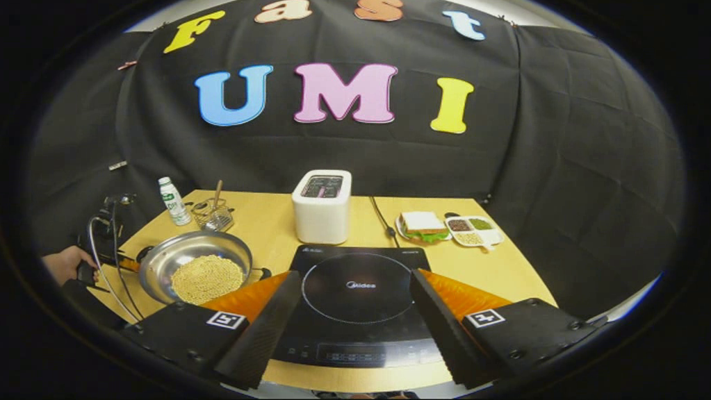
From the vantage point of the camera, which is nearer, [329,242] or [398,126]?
[329,242]

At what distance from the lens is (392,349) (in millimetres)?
211

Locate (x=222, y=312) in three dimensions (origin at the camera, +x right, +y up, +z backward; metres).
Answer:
(-0.062, -0.059, -0.067)

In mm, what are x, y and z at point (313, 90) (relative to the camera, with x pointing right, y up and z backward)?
(-148, 436, -630)

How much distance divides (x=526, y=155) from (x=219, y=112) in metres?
1.338

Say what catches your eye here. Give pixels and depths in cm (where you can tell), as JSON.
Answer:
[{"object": "white toaster", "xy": [322, 206], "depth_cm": 42.4}, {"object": "divided dish", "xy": [473, 231], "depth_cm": 51.1}, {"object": "induction cooktop", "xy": [354, 298], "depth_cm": 30.7}, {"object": "pot", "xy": [195, 264]}, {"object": "sandwich", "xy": [422, 225], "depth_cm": 49.5}]

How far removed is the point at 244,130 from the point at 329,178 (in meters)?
0.473

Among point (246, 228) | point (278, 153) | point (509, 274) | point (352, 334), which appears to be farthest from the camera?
point (278, 153)

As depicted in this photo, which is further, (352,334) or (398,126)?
(398,126)

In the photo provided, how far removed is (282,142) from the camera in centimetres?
73.7

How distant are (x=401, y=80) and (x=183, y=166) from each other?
105.1 cm

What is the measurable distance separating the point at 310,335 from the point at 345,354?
60 mm

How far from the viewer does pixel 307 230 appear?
0.463m

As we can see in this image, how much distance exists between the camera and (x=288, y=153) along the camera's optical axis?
0.766 metres

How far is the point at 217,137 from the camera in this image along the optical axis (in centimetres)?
69.6

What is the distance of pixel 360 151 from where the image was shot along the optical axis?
30.35 inches

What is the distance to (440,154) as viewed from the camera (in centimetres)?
78.3

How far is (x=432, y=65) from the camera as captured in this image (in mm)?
571
